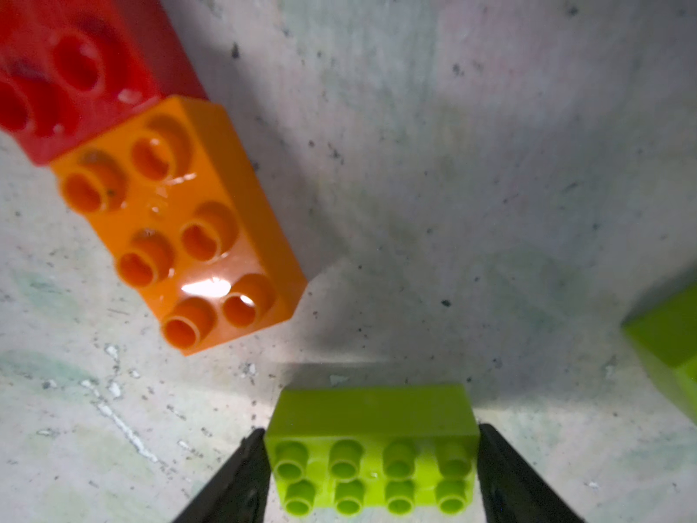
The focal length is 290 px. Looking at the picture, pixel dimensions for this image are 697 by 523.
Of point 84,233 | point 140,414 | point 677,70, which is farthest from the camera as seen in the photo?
point 140,414

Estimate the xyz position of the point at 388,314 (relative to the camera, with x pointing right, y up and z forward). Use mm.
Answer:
(13, -16, 91)

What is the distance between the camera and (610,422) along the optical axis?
98mm

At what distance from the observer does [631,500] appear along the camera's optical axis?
0.112 meters

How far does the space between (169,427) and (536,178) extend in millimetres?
147

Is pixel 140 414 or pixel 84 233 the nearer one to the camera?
pixel 84 233

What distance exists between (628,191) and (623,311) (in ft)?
0.114

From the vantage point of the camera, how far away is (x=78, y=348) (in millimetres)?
105

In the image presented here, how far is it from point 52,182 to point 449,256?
0.364 feet

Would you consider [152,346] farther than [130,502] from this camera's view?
No

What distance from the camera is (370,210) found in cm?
8.0

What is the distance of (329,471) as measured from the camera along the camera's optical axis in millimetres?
86

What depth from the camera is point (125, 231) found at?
0.220ft

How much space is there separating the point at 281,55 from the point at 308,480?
0.111 m

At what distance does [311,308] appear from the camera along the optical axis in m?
0.092

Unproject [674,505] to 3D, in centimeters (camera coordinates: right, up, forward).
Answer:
(13.5, -9.4, 11.1)

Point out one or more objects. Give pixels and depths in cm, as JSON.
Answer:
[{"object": "orange brick", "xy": [178, 227], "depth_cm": 6.6}, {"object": "red brick", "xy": [56, 69], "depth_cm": 5.5}, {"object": "lime-green studded plastic brick", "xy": [374, 435], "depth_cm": 8.4}]

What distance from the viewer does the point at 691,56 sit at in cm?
6.2
